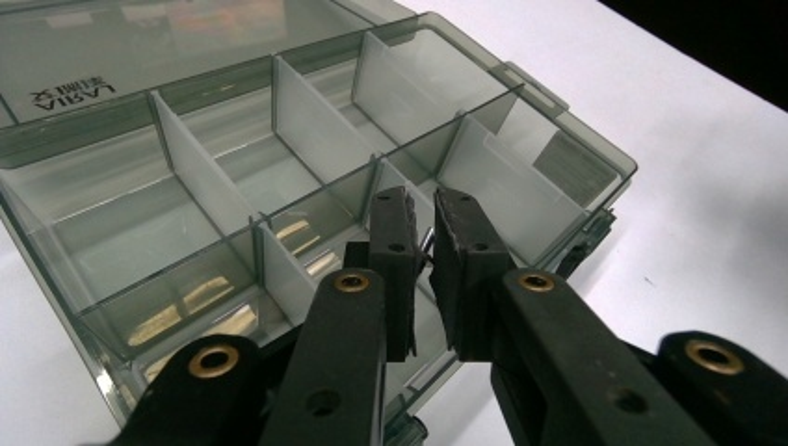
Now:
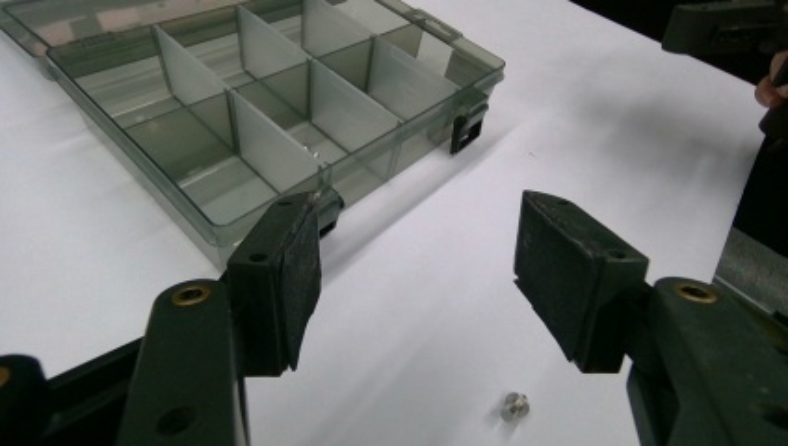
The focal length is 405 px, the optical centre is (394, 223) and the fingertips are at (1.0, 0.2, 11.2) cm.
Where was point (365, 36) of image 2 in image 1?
[447, 109]
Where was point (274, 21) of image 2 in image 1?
[320, 69]
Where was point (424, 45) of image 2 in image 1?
[514, 115]
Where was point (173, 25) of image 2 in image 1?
[180, 87]
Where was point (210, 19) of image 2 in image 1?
[235, 76]
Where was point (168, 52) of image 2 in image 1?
[169, 128]
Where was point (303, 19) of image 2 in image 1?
[359, 66]
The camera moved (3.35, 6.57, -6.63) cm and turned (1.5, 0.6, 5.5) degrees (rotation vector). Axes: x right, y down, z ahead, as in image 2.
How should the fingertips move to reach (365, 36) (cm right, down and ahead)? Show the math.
Match in image 1: (447, 109)
Lens distortion: small
Without the rotation = (447, 109) rotated by (-1.5, -0.6, -5.5) degrees = (432, 116)
Disparity in y = 116 - 36 = 80 px
Pixels from centre = 116 - 223 = -107 px
Depth = (focal length · move down - pixels from centre · move ahead) / disparity = (405 · 6.57 - (-107) · (-6.63)) / 80 = (2660.85 - 709.41) / 80 = 1951.44 / 80 = 24.4 cm
Right of the camera = (x - centre x) · depth / focal length = (365 - 394) · 24.4 / 405 = -1.7 cm
Down from the camera = (y - centre y) · depth / focal length = (36 - 223) · 24.4 / 405 = -11.3 cm
From the fingertips = (right, down, depth) - fingertips = (-1.7, -11.3, 24.4) - (1.0, 0.2, 11.2) = (-2.7, -11.5, 13.2) cm
Would the fingertips close on that exact spot? no
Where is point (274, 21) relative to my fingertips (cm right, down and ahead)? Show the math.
Match in image 1: (320, 69)
Lens distortion: small
Without the rotation = (320, 69) rotated by (-1.5, -0.6, -5.5) degrees = (302, 89)
Disparity in y = 89 - 21 = 68 px
Pixels from centre = 89 - 223 = -134 px
Depth = (focal length · move down - pixels from centre · move ahead) / disparity = (405 · 6.57 - (-134) · (-6.63)) / 68 = (2660.85 - 888.42) / 68 = 1772.43 / 68 = 26.1 cm
Right of the camera ≈ -7.8 cm
Down from the camera ≈ -13.2 cm
From the fingertips = (right, down, depth) - fingertips = (-7.8, -13.2, 26.1) - (1.0, 0.2, 11.2) = (-8.8, -13.4, 14.9) cm
Would the fingertips close on that exact spot? no
